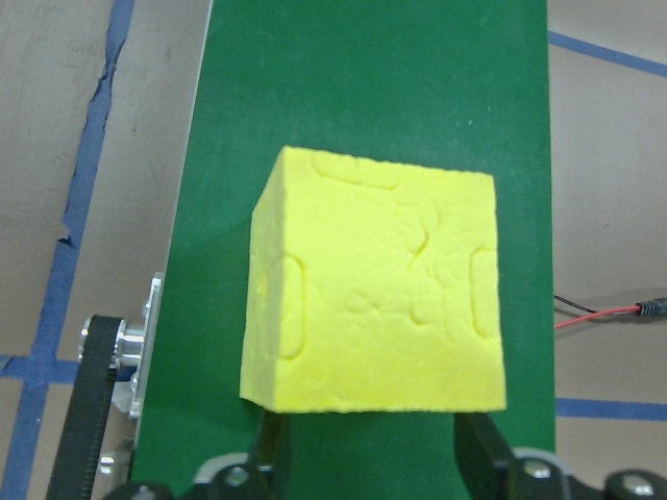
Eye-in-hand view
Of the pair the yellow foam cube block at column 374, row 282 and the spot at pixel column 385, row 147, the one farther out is the spot at pixel column 385, row 147.
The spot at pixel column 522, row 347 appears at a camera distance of 186 mm.
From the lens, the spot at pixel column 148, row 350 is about 154 mm away.
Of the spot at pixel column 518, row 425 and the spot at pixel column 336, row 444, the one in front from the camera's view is the spot at pixel column 518, row 425.
